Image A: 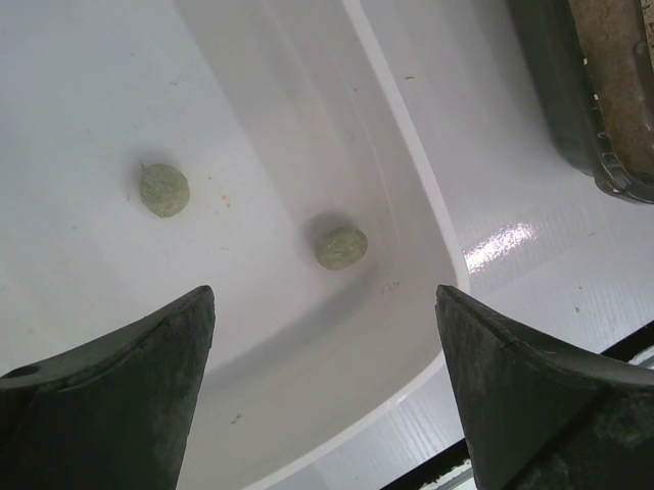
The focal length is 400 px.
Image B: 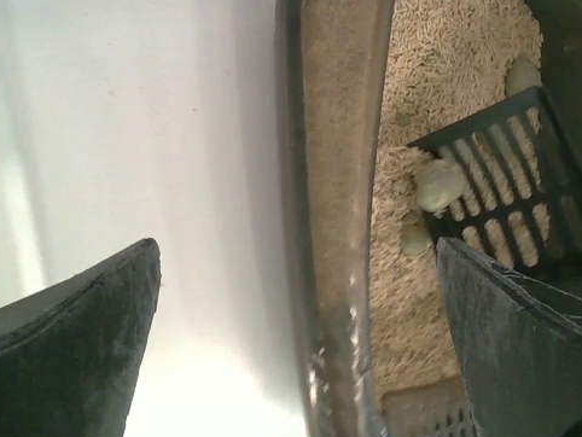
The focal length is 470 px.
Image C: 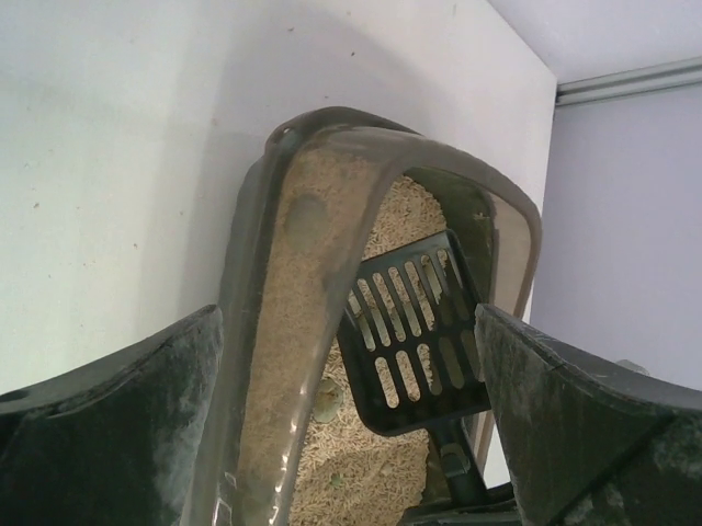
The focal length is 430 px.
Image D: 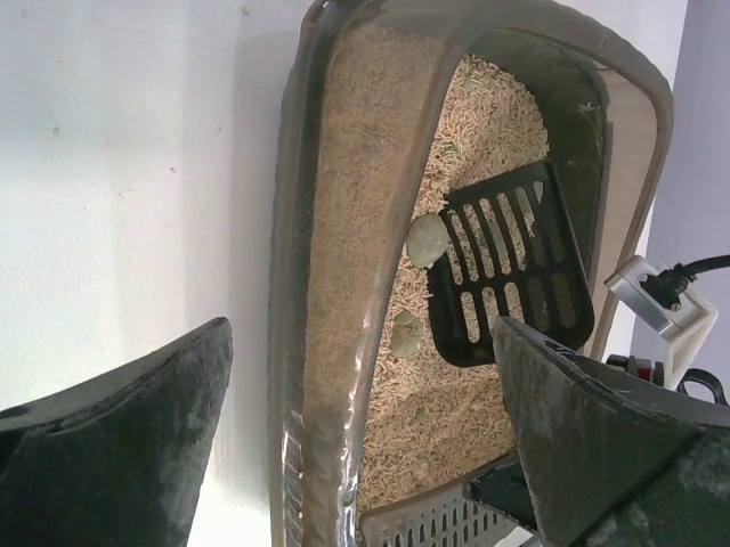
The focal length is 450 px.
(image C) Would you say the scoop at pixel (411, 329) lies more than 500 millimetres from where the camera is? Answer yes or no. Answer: no
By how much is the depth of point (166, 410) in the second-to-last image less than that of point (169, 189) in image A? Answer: 139 millimetres
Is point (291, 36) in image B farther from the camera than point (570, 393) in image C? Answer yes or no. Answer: yes
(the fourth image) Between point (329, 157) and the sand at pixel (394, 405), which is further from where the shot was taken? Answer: the sand at pixel (394, 405)
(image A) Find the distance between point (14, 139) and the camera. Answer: 237 millimetres
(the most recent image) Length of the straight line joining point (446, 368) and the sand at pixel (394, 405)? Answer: 58 millimetres
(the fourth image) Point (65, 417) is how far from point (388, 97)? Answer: 141 millimetres
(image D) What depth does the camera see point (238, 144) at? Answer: 227 millimetres
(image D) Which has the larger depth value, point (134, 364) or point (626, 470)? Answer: point (134, 364)
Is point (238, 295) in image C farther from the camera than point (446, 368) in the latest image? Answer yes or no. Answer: no
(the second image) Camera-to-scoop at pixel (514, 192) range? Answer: 288 millimetres
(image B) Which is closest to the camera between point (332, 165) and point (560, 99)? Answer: point (332, 165)
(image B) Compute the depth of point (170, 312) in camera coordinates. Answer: 289 millimetres
